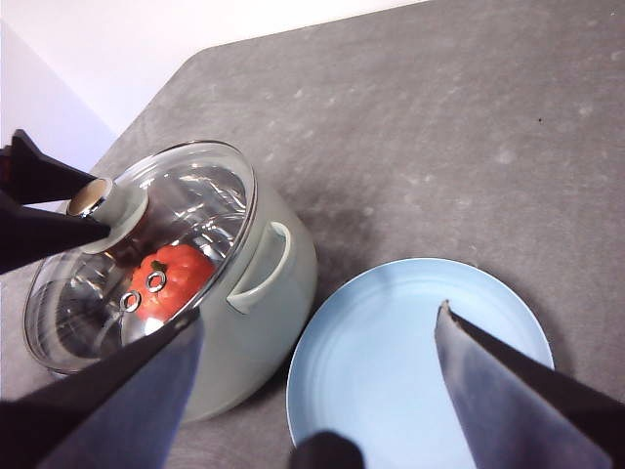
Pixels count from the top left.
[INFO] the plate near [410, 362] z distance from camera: 35.5 cm.
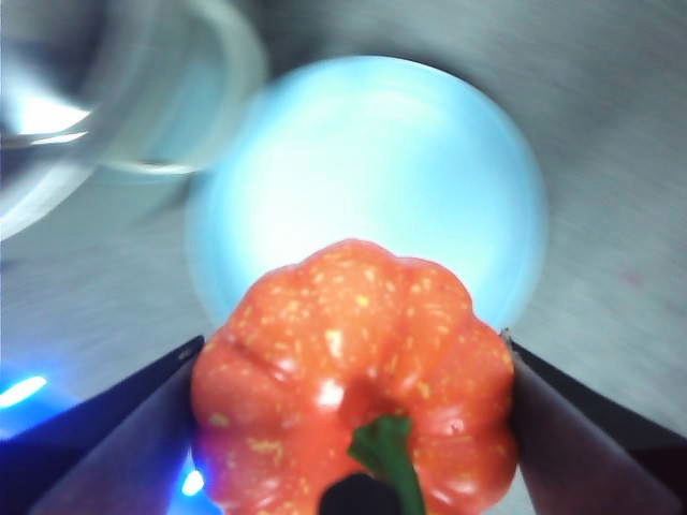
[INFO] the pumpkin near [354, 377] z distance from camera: 10.3 cm.
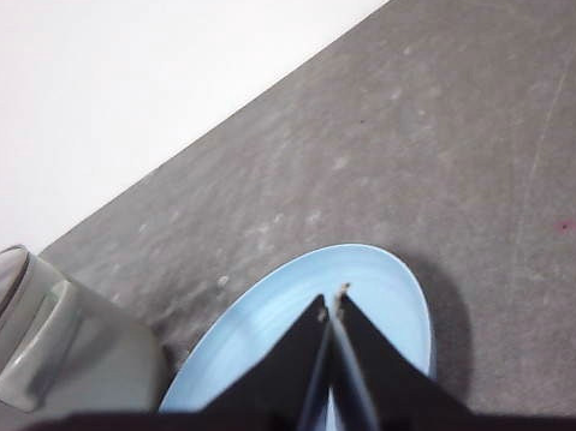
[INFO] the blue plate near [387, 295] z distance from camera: 30.7 cm.
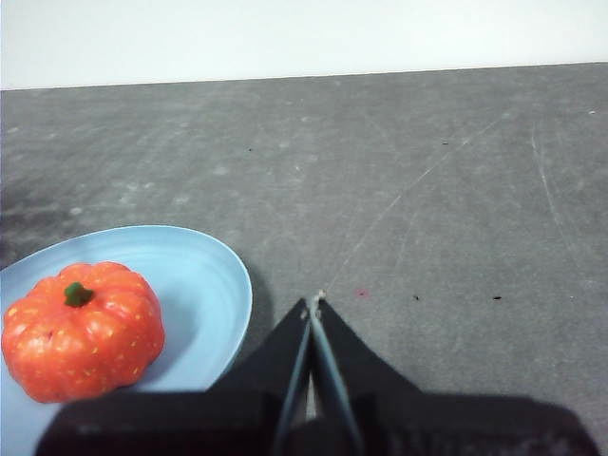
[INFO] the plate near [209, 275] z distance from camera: 31.5 cm.
